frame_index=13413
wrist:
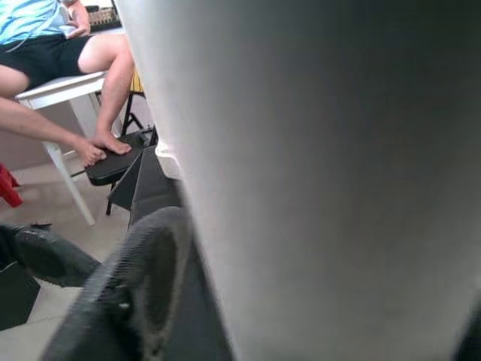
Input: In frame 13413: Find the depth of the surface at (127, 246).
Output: 7.2 cm.
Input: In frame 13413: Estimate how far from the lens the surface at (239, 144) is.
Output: 6.4 cm.
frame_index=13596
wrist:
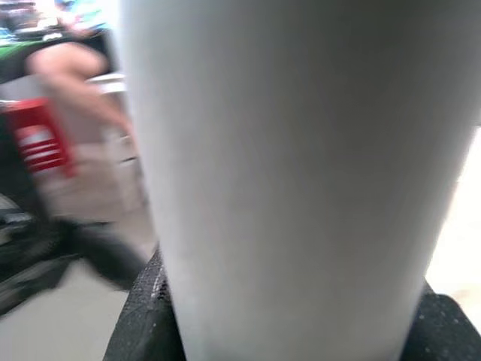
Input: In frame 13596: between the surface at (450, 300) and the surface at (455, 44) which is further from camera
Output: The surface at (450, 300).
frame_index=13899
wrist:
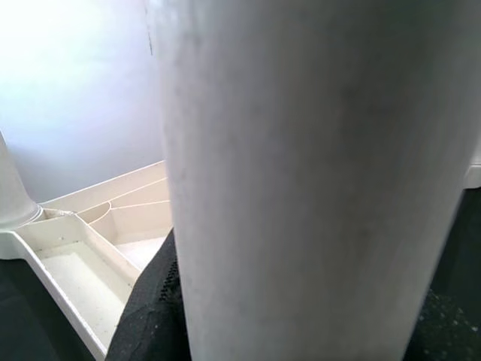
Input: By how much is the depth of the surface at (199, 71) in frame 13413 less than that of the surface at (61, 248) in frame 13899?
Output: 23.0 cm.
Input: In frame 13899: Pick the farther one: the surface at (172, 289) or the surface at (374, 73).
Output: The surface at (172, 289).
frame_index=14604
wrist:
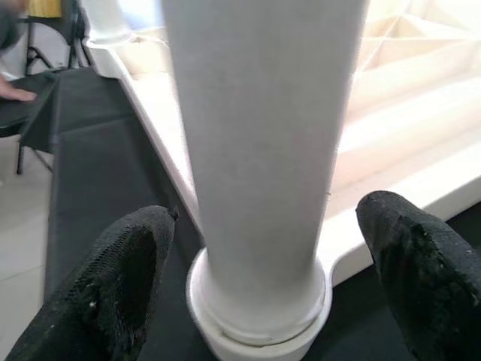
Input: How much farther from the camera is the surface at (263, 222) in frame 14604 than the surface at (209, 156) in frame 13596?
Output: 2.7 cm.
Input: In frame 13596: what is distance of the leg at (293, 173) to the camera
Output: 4.5 cm.
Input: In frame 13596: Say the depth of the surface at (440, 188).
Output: 4.9 cm.
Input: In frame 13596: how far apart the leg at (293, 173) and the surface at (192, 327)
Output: 3.9 cm.
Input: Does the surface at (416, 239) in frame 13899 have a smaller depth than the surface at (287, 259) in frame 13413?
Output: Yes.
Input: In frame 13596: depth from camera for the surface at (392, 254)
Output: 5.2 cm.
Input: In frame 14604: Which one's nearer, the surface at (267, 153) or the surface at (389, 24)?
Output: The surface at (267, 153).
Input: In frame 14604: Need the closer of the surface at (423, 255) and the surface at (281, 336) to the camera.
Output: The surface at (423, 255).
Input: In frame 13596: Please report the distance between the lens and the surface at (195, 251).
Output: 5.7 cm.
